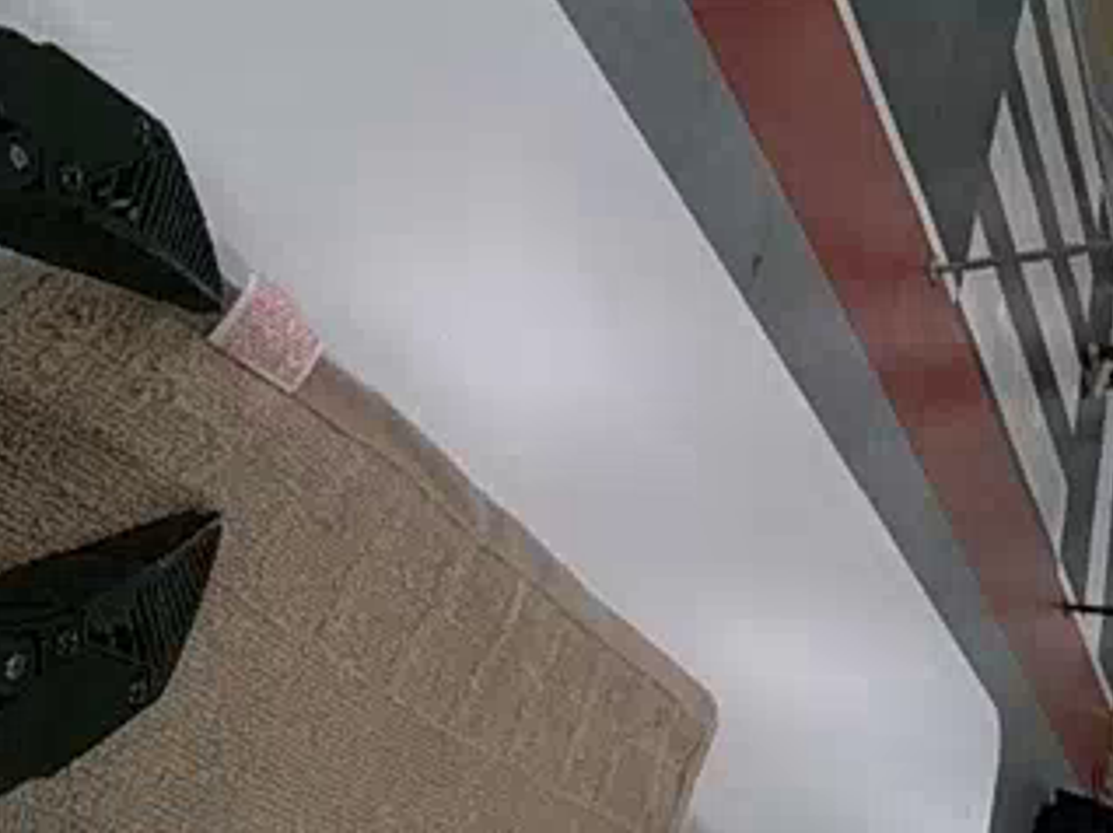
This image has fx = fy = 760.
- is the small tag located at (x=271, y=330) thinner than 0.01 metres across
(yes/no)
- No.
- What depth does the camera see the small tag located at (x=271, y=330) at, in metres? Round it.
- About 0.20 metres.
